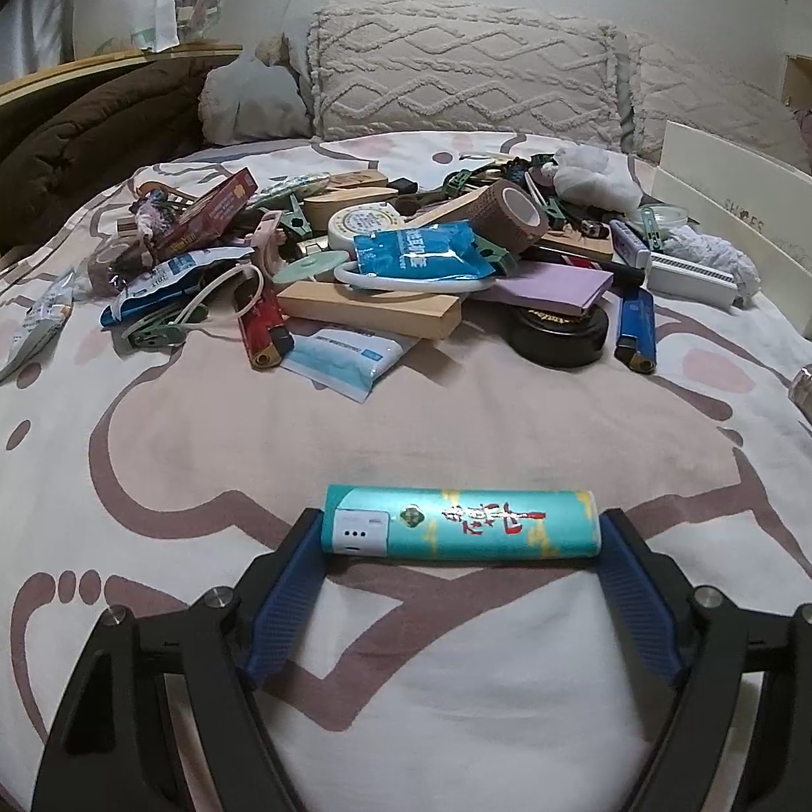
A curtain is lowered over the photo from its top edge. Which of the wood block at pixel (414, 314) or the teal tube at pixel (366, 520) gets covered first?
the wood block

If paint floods the photo upward from the bottom, does the wood block at pixel (414, 314) stay clear of it longer than the teal tube at pixel (366, 520)?
yes

